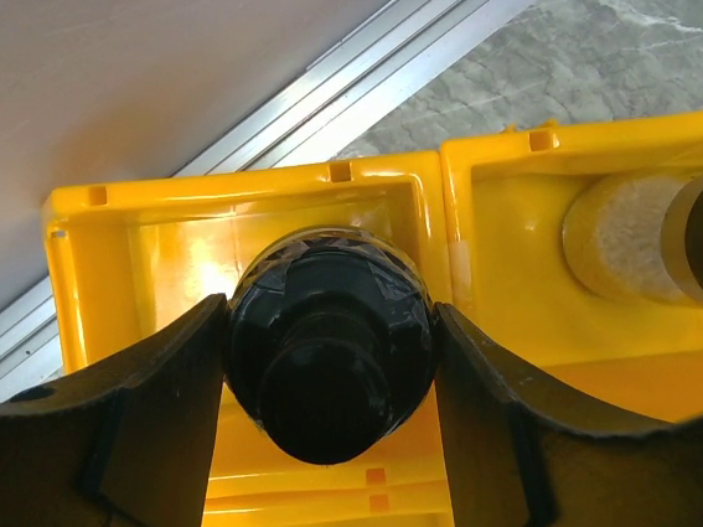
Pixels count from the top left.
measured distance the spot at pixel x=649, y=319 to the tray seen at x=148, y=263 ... 10.2in
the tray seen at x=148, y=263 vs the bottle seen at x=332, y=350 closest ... the bottle
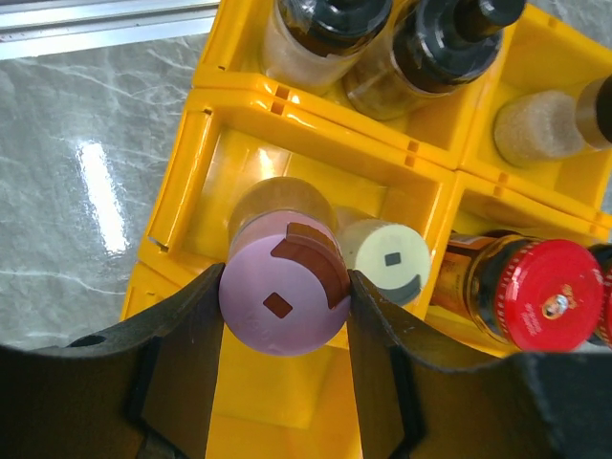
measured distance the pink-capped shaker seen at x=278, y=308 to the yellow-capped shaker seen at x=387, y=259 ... 3.6in
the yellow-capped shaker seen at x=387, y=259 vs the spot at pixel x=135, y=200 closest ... the yellow-capped shaker seen at x=387, y=259
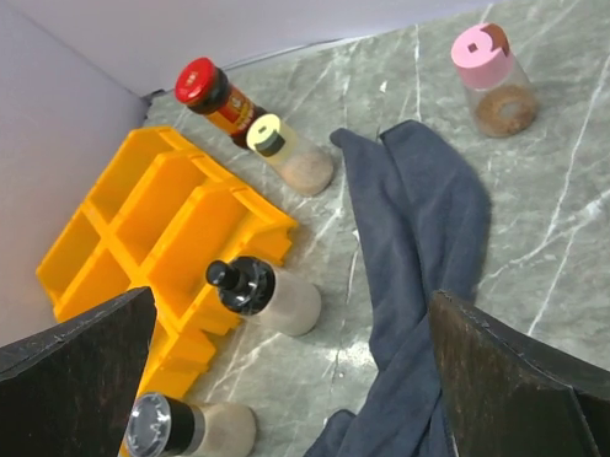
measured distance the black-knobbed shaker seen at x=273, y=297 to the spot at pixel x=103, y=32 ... 23.6in
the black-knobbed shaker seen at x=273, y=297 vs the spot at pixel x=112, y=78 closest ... the black-knobbed shaker seen at x=273, y=297
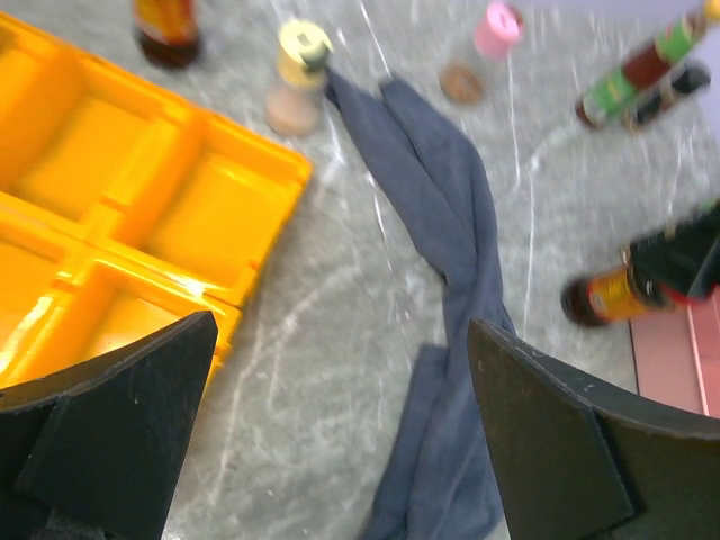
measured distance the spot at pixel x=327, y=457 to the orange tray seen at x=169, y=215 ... 10.6in
